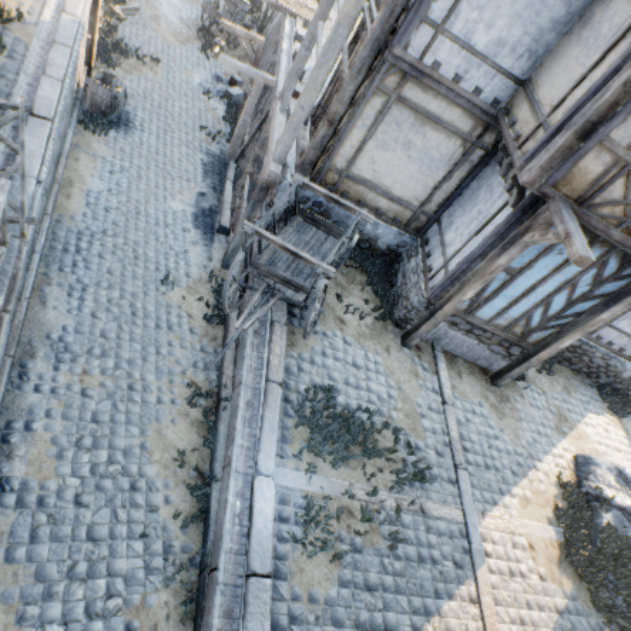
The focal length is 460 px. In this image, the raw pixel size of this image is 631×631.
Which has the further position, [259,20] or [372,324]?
[259,20]

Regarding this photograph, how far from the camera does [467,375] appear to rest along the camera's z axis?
420 inches

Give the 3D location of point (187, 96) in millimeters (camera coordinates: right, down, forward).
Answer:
(-4983, -8378, 18301)

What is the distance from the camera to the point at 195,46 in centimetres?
2102

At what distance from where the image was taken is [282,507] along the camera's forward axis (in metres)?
6.54

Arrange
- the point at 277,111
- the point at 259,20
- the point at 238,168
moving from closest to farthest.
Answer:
the point at 277,111
the point at 238,168
the point at 259,20

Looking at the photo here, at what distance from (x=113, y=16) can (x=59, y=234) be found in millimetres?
13274

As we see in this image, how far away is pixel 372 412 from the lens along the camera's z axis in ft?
27.3

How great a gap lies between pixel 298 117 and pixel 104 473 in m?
7.44

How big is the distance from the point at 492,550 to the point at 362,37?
34.4 feet

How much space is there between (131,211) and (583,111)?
10346 millimetres

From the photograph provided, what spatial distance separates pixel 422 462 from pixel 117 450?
5407mm

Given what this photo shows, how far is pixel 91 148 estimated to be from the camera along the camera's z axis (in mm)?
13789

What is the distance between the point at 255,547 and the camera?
589 cm

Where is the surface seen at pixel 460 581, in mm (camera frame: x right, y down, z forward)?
(2392, 4409, 7223)

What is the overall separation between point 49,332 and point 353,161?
689 centimetres

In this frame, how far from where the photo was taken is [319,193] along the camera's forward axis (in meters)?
9.01

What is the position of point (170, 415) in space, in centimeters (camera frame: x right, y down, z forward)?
(-269, 186, 821)

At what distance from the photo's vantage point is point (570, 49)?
7.82m

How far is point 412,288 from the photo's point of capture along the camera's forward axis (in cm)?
1025

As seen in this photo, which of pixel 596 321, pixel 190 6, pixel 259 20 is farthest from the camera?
pixel 259 20

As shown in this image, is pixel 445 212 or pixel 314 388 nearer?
pixel 314 388

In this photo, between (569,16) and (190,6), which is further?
(190,6)
